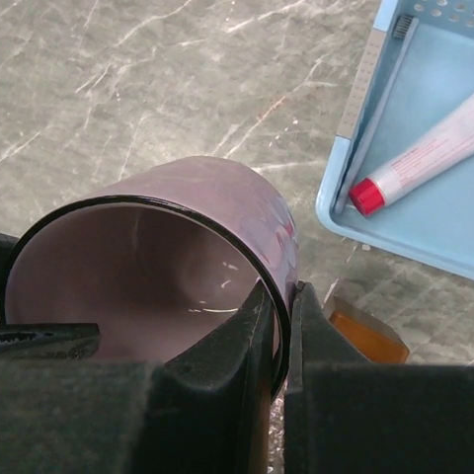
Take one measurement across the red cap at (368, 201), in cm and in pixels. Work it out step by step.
Physical size ~ 2.6 cm
Edges: (358, 184), (375, 211)
Size in pixels = sqrt((375 - 358)**2 + (211 - 184)**2) = 32 px
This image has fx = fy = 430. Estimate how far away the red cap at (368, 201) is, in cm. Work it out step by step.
Distance = focal length * physical size / size in pixels = 430 * 2.6 / 32 = 34.9 cm
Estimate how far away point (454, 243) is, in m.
0.377
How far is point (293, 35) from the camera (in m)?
0.383
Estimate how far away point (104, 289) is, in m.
0.165
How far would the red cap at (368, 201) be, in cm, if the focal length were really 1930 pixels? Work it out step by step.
Distance = focal length * physical size / size in pixels = 1930 * 2.6 / 32 = 156.8 cm
